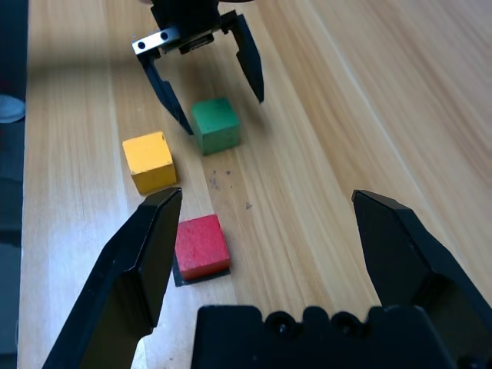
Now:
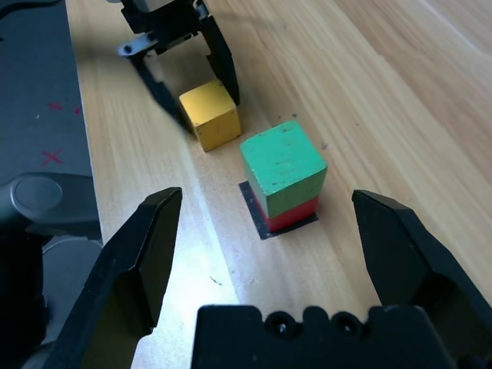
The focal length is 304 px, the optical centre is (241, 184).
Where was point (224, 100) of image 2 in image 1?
[164, 154]
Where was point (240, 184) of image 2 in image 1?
hidden
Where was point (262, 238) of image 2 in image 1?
[177, 285]
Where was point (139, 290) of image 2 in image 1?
on the gripper
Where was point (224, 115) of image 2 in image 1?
[161, 168]
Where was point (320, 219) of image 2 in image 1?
[231, 273]
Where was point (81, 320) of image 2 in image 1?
on the gripper
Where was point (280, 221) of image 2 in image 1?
[196, 272]
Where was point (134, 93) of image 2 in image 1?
[82, 121]
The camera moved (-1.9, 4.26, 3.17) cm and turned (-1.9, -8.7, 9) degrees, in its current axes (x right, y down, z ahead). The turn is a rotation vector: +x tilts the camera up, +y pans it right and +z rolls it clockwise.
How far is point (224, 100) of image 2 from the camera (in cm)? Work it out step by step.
Match in image 1: (164, 154)
Lens distortion: small
Corrected for the turn = (164, 154) rotated by (1.9, 8.7, -9) degrees = (207, 153)
Shift in y = 153 - 100 = 53 px
Pixels from centre = 153 - 184 = -31 px
Depth = (focal length * move down - pixels from centre * move ahead) / shift = (304 * 4.26 - (-31) * 3.17) / 53 = (1295.04 - (-98.27)) / 53 = 1393.31 / 53 = 26.3 cm
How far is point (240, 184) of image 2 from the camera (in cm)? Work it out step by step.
Match in image 1: hidden, so can't triangulate
Estimated depth ~ 27.1 cm
